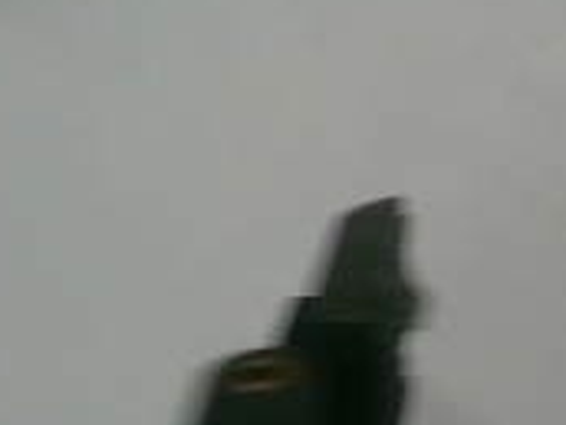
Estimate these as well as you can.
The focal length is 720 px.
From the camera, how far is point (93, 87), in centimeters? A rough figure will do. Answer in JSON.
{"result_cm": 27}
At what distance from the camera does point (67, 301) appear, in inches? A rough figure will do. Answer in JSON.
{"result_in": 9}
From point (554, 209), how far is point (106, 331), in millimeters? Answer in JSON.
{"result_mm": 125}
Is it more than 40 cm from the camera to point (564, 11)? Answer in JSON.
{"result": false}
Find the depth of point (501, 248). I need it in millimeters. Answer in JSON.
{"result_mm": 182}
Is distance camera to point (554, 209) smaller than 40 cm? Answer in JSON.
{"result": true}
